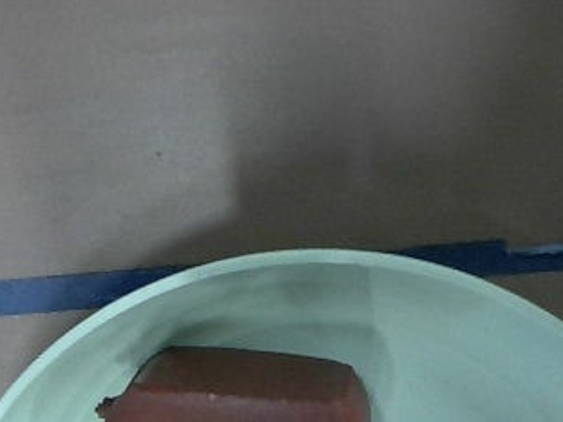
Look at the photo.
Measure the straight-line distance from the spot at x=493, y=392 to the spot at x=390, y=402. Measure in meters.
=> ~0.027 meters
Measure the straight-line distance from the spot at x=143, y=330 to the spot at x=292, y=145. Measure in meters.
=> ~0.059 meters
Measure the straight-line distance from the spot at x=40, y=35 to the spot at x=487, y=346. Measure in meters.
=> ~0.136 meters
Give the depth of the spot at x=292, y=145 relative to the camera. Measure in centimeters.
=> ~21.4 centimeters
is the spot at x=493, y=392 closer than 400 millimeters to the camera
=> yes
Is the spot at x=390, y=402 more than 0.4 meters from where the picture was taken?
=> no
